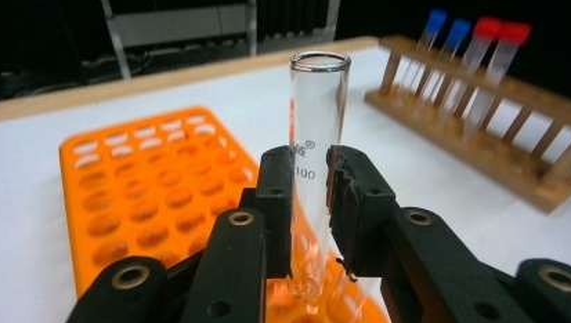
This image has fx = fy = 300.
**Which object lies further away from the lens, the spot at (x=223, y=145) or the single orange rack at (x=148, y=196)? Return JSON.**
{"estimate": "spot at (x=223, y=145)"}

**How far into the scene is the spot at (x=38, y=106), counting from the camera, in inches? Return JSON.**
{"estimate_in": 15.3}

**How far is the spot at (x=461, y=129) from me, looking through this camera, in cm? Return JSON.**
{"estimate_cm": 35.3}

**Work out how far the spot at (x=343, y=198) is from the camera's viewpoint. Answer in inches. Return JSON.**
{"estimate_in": 3.4}

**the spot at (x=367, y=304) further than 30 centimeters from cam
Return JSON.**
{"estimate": false}

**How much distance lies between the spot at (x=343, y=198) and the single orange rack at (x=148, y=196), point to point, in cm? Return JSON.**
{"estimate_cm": 15.4}

